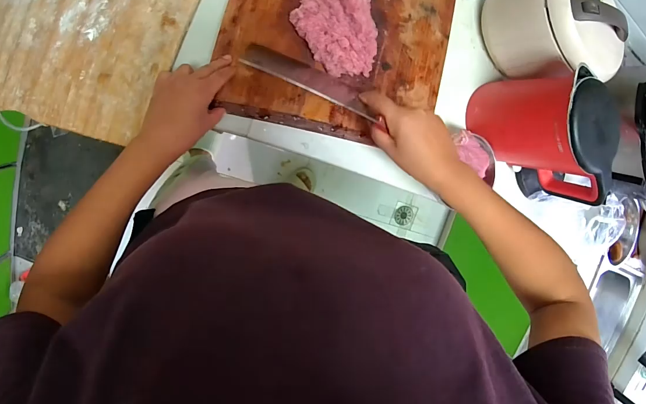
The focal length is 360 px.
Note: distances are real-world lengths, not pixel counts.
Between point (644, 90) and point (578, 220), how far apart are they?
34.0 cm

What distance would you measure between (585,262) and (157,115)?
931mm

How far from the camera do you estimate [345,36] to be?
451mm

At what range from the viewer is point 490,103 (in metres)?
0.54

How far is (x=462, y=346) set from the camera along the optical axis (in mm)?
175

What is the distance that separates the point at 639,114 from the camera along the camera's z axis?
0.41 meters

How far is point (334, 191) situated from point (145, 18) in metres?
0.94

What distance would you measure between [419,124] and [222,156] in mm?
953

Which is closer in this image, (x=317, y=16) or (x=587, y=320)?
(x=587, y=320)

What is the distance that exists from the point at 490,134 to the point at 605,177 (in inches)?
8.70

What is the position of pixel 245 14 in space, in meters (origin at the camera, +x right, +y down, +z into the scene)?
(-0.109, -0.257, 0.436)

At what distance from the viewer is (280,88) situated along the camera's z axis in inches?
18.35

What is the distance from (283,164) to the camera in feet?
4.09

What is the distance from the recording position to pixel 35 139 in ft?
3.02

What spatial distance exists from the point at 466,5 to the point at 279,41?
338mm

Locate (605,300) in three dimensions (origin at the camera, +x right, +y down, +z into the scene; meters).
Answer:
(0.943, 0.322, 0.882)

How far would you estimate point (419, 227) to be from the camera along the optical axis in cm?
138.5

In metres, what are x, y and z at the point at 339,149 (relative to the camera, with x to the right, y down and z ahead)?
(0.024, -0.079, 0.532)

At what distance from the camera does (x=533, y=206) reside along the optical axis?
2.027 ft
